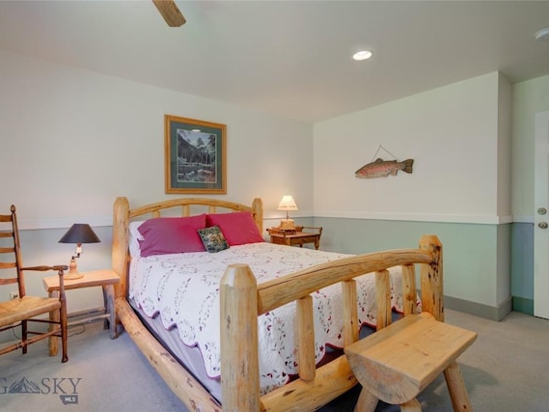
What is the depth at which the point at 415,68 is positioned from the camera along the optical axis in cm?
278

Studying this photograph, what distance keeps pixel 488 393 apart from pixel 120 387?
2.25 m

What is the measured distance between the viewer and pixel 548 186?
114 inches

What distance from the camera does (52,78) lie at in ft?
8.55

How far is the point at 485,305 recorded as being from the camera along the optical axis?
2940mm

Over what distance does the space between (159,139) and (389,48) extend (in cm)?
238

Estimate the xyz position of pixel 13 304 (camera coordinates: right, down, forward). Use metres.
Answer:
(-1.82, 0.69, 2.05)

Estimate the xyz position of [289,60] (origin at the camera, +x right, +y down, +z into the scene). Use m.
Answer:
(0.14, -1.29, 2.61)

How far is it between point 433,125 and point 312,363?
3087mm

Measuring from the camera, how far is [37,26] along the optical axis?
208 cm

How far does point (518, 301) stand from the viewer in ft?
10.2

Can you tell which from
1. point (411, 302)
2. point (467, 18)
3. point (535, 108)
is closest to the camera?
point (411, 302)

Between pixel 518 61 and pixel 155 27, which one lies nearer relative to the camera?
pixel 155 27

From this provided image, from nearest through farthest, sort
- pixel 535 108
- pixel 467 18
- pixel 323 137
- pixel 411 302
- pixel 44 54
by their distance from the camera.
pixel 411 302, pixel 467 18, pixel 44 54, pixel 535 108, pixel 323 137

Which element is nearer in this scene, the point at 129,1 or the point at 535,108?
the point at 129,1

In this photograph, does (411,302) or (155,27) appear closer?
(411,302)

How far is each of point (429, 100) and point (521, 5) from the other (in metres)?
1.45

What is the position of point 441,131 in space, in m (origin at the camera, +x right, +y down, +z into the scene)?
(1.84, -0.82, 3.27)

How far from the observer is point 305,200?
4.60 meters

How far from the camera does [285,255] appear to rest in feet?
8.23

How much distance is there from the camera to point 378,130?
3.85 m

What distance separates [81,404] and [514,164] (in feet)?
13.9

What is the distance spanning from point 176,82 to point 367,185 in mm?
2660
